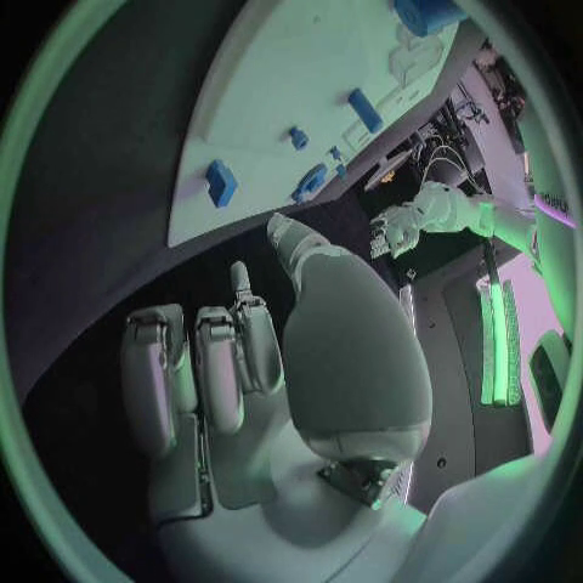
The depth of point <259, 140> is 0.103 m.
The depth of point <231, 182> is 0.111 m.
The depth of point <408, 283> is 2.313 m.
The depth of point <231, 177> is 0.112 m.
